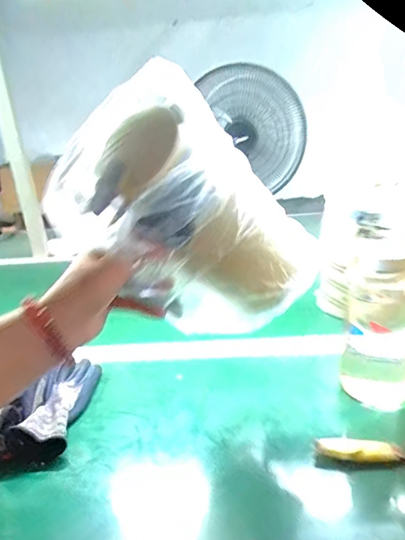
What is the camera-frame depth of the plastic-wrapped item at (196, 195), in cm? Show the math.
Opposite edges: (90, 113), (266, 324)
Physical size across the view ~ 28.2 cm
Apparent size = sqrt((266 - 90)**2 + (324 - 113)**2) = 275 px
Focal length ~ 430 px
Distance = focal length * physical size / apparent size = 430 * 28.2 / 275 = 44.1 cm
